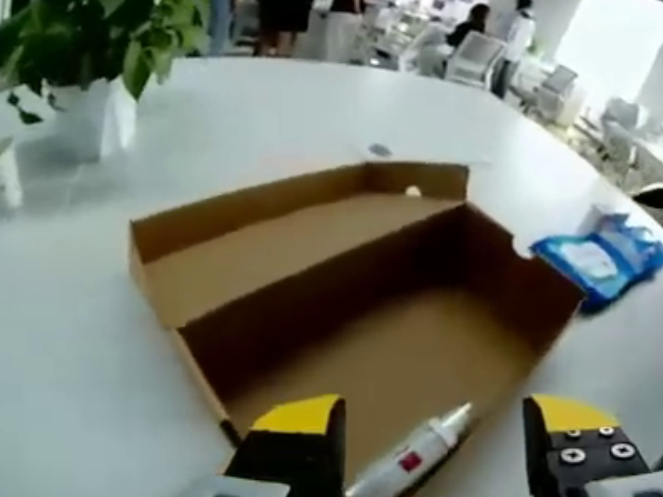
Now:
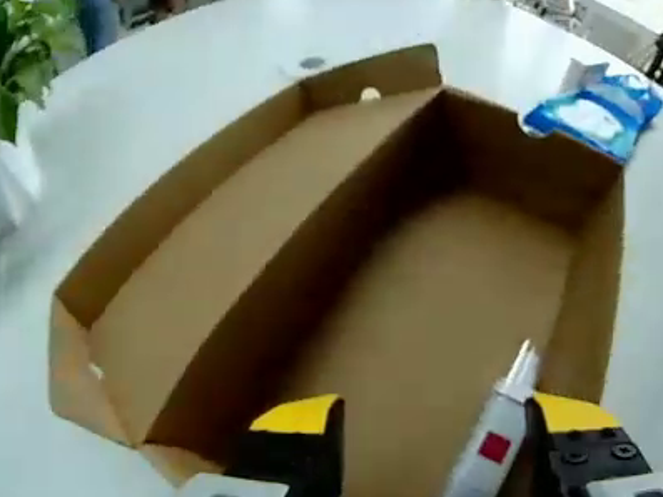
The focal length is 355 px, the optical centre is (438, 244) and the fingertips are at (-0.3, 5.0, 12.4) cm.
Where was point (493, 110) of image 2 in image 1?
[495, 229]
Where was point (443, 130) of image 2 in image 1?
[457, 235]
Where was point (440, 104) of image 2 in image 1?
[460, 213]
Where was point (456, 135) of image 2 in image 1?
[465, 241]
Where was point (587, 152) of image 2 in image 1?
[561, 279]
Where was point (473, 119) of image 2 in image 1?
[482, 233]
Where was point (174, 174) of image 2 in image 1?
[246, 192]
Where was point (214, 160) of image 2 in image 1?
[279, 196]
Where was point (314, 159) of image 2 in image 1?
[353, 223]
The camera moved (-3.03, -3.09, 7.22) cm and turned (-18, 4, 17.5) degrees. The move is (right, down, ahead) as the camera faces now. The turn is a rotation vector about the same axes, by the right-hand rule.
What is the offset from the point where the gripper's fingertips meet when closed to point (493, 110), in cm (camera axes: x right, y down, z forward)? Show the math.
Same point in image 1: (495, 229)
Lens distortion: small
With the camera's turn undone = (495, 229) rotated by (18, -4, -17.5) degrees = (448, 100)
Shift in x = 448 - 493 = -45 px
Pixels from centre = 448 - 438 = 10 px
Depth = (focal length * move right - pixels from centre * move ahead) / shift = (355 * (-3.03) - 10 * 7.22) / (-45) = (-1075.65 - 72.2) / (-45) = -1147.85 / (-45) = 25.5 cm
Right of the camera ~ 4.2 cm
Down from the camera ~ -10.3 cm
Offset = (right, down, depth) - fingertips = (4.2, -10.3, 25.5) - (-0.3, 5.0, 12.4) = (4.5, -15.3, 13.1) cm
Would the fingertips close on that exact spot? no
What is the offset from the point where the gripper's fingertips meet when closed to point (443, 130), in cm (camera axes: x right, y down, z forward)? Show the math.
Same point in image 1: (457, 235)
Lens distortion: small
With the camera's turn undone = (457, 235) rotated by (18, -4, -17.5) degrees = (411, 119)
Shift in x = 411 - 443 = -32 px
Pixels from centre = 411 - 438 = -27 px
Depth = (focal length * move right - pixels from centre * move ahead) / shift = (355 * (-3.03) - (-27) * 7.22) / (-32) = (-1075.65 - (-194.94)) / (-32) = -880.71 / (-32) = 27.5 cm
Right of the camera ~ 0.4 cm
Down from the camera ~ -9.1 cm
Offset = (right, down, depth) - fingertips = (0.4, -9.1, 27.5) - (-0.3, 5.0, 12.4) = (0.7, -14.1, 15.1) cm
Would the fingertips close on that exact spot? no
